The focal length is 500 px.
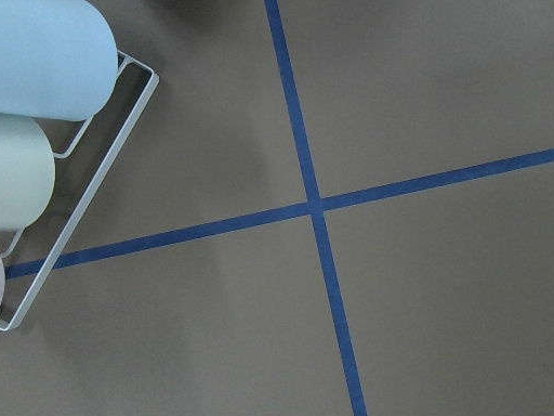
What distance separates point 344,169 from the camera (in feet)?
1.268

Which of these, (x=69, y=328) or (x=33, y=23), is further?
(x=69, y=328)

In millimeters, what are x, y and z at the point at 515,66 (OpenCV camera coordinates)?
(185, -109, 382)

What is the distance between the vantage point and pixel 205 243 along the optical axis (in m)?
0.390

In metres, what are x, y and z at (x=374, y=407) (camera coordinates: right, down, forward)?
(0.073, 0.149, 0.372)

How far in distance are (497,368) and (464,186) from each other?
138 mm

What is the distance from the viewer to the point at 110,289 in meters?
0.392

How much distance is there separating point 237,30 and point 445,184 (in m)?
0.202

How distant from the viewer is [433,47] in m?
0.388

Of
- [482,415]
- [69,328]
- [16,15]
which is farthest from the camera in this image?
[69,328]

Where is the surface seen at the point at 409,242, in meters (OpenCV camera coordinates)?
(0.101, 0.026, 0.379)

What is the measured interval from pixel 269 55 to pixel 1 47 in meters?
0.197

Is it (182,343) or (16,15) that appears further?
(182,343)

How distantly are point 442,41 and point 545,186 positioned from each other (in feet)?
0.450

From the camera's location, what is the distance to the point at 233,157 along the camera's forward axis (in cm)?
39.3

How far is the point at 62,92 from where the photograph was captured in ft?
0.944

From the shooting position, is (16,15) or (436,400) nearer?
(16,15)

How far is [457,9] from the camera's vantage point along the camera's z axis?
38.8cm

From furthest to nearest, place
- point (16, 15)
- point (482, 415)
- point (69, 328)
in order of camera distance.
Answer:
point (69, 328) → point (482, 415) → point (16, 15)

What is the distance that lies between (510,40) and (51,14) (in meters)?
0.322

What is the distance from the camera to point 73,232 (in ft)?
1.303

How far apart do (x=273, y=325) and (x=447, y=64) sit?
0.242 metres

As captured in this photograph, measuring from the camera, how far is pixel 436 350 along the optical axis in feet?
1.221
